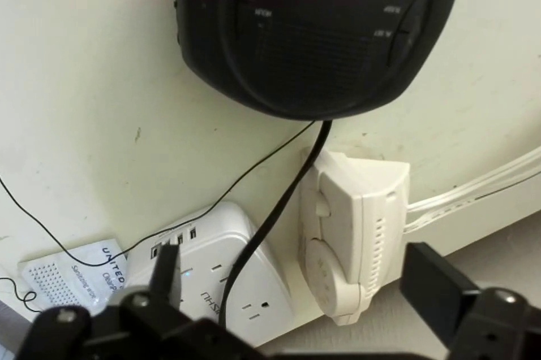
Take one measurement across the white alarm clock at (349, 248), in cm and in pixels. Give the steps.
Real size ≈ 11.4 cm
Endpoints: (343, 324), (357, 158)
Size in the image = √((357 − 343)² + (324 − 158)²) = 167 px
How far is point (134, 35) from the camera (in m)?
0.232
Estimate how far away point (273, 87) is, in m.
0.209
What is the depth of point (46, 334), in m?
0.100
